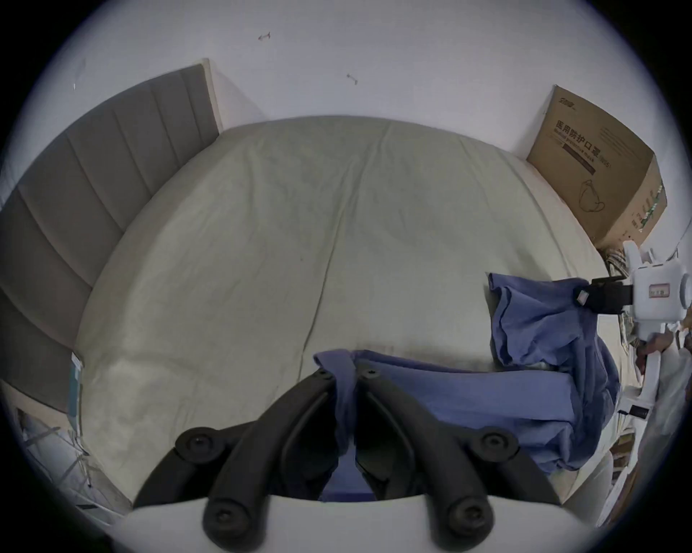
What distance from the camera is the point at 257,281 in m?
0.24

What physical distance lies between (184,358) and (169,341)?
3.6cm

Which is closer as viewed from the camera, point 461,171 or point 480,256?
point 480,256

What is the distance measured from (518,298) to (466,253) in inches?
4.01

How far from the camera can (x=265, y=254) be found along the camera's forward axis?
259 millimetres

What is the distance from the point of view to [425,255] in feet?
0.87

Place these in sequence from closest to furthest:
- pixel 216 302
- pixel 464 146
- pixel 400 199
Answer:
pixel 216 302 → pixel 400 199 → pixel 464 146

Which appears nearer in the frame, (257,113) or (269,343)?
(269,343)

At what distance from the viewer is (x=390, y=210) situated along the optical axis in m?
0.31

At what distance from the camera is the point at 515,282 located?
238 mm

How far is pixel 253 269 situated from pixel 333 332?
13.0cm

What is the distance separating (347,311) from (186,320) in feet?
0.66

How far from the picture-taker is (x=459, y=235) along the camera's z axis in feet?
0.95

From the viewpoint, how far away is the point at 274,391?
0.559 ft

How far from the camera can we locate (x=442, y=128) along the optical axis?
2.153ft

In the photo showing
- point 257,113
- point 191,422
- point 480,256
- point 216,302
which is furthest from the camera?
point 257,113

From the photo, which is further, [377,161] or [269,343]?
[377,161]

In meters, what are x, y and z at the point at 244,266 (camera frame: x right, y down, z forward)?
(-0.134, -0.015, 0.248)

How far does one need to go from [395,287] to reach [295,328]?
0.12 m

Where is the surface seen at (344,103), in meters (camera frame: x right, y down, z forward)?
(-0.009, -0.690, 0.617)

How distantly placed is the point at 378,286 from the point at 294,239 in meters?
0.13

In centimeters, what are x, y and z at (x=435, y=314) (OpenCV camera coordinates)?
(10.2, 4.3, 21.9)

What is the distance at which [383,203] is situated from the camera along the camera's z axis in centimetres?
32.2
